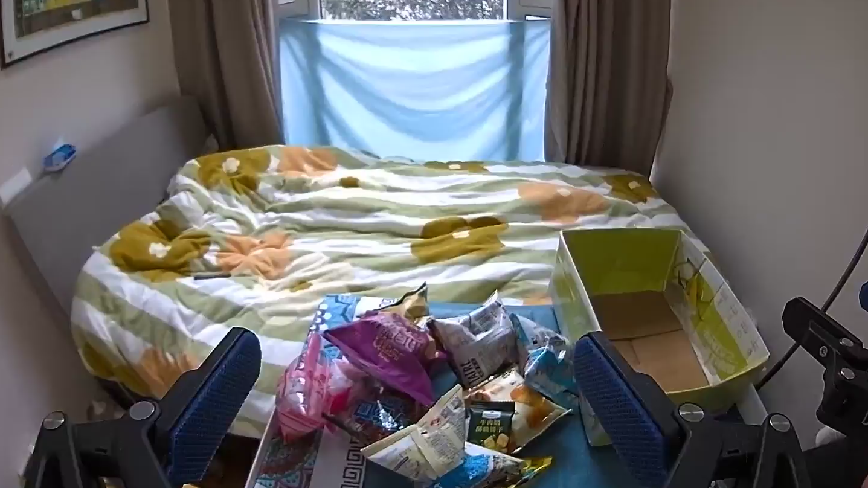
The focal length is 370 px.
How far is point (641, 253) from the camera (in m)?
0.553
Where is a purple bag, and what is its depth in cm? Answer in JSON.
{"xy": [392, 349], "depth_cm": 39.9}
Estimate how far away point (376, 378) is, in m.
0.408
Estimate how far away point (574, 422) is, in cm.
40.0
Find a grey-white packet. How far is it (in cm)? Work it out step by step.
Position in the image: (476, 339)
Edge pixels: (447, 356), (511, 320)
Apparent span = √((511 - 447)² + (356 - 320)²) = 73 px
Physical span ≈ 9.7 cm
Distance = focal length × physical span / apparent span = 370 × 9.7 / 73 = 49.2 cm
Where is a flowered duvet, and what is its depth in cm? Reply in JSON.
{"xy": [359, 225], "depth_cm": 113.4}
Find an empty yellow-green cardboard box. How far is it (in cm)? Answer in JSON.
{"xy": [655, 316], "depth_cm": 54.0}
